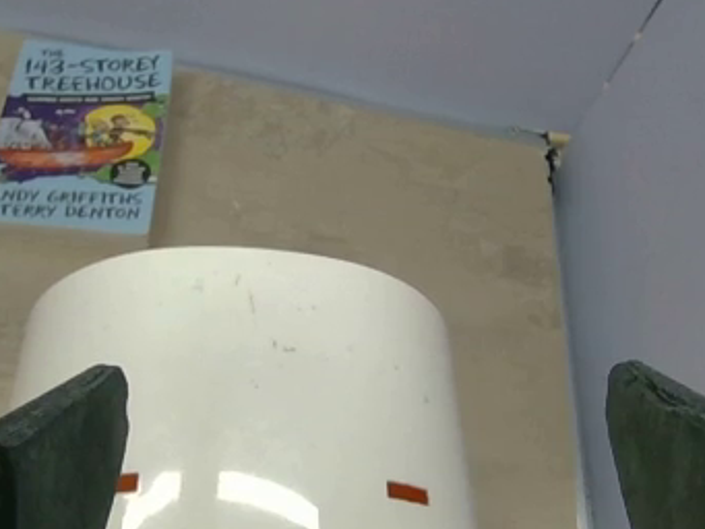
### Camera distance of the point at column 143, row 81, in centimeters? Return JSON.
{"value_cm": 70.6}

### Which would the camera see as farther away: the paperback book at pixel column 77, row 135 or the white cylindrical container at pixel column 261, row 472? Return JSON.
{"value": "paperback book"}

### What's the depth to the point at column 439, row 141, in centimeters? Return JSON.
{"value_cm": 78.2}

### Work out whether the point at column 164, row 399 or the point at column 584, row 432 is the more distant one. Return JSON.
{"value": "point at column 584, row 432"}

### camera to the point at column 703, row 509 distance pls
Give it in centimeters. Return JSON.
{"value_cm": 10.5}

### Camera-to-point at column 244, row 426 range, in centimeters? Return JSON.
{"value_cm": 30.9}

